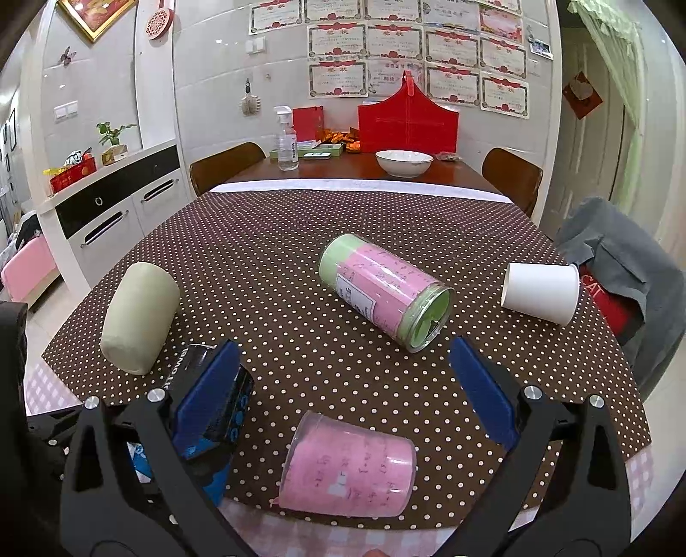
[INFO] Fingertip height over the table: 0.104 metres
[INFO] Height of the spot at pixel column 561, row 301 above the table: 0.045 metres
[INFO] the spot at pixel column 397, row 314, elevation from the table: 0.049 metres
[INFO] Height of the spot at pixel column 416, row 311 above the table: 0.058 metres
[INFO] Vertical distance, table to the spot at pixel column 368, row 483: 0.057 metres
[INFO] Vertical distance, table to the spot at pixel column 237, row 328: 0.000 metres
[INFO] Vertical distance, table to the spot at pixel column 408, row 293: 0.063 metres
